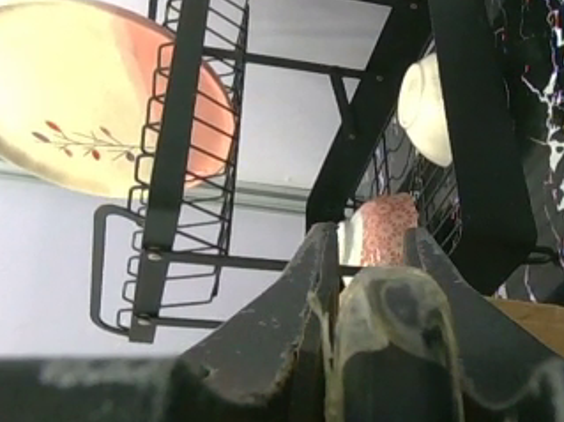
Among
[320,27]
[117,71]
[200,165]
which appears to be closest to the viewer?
[117,71]

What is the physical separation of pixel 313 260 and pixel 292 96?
703mm

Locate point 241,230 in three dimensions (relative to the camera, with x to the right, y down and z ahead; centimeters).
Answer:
(-5.4, 2.5, 98.1)

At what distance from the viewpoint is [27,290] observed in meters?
0.896

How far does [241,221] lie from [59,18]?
55.7 cm

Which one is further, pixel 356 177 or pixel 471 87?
pixel 356 177

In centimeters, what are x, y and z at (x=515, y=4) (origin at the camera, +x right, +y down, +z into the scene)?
(18.3, -16.3, 51.6)

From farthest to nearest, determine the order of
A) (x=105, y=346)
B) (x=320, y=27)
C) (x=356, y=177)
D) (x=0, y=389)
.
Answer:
(x=105, y=346)
(x=356, y=177)
(x=320, y=27)
(x=0, y=389)

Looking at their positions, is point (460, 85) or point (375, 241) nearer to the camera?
point (460, 85)

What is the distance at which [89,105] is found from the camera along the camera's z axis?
52.6 centimetres

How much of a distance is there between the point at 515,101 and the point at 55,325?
625mm

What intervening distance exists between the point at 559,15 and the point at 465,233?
17.4cm

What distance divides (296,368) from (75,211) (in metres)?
0.913

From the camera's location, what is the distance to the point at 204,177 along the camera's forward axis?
1.757 ft

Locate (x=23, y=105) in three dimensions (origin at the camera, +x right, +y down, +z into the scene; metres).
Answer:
(-0.188, -0.079, 0.535)

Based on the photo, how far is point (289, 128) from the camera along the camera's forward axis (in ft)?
2.848

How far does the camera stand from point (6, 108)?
21.25 inches

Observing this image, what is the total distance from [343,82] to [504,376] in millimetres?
622

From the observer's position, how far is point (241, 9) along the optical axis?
569 millimetres

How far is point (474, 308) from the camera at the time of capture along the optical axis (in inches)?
3.84

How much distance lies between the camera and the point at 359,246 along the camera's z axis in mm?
599

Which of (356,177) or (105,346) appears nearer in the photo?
(356,177)

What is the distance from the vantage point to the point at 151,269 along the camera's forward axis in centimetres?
43.5
